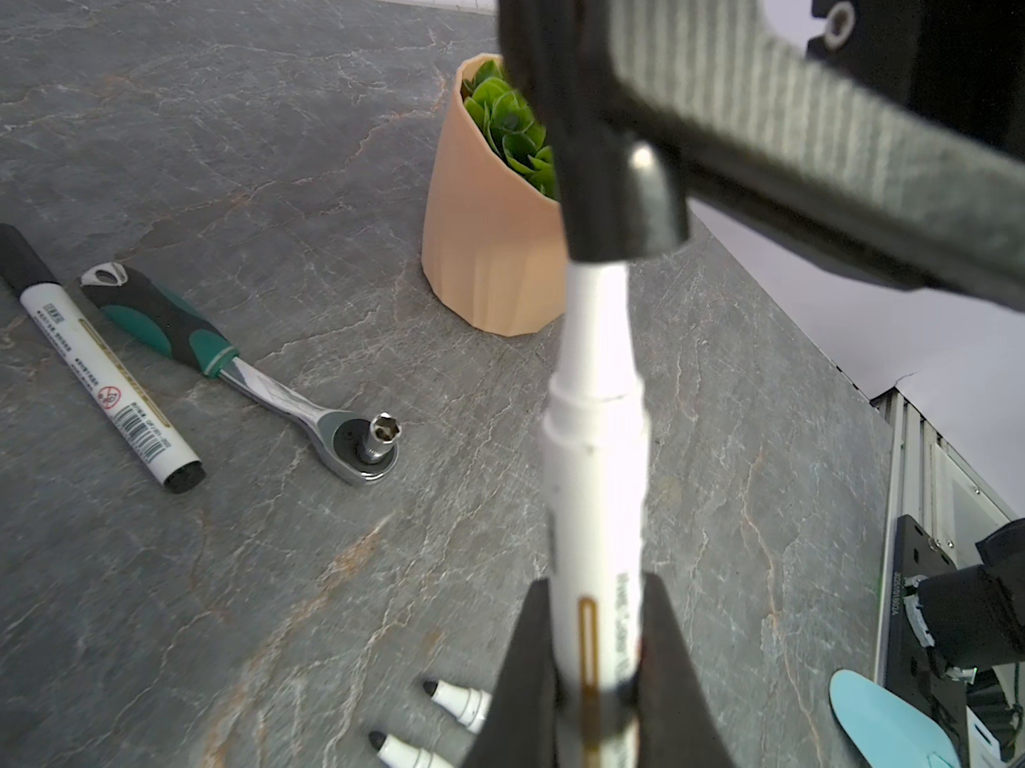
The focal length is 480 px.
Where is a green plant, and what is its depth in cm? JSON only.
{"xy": [502, 116], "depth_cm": 25.9}
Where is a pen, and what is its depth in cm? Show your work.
Location: (592, 606)
Edge pixels: (549, 515), (642, 514)
Size in pixels = √((642 − 549)² + (515 − 514)²) = 93 px
Actual size ≈ 1.1 cm
Distance = focal length × actual size ÷ size in pixels = 480 × 1.1 ÷ 93 = 5.7 cm
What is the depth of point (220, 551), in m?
0.20
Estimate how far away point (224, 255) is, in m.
0.26
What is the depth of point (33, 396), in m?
0.19
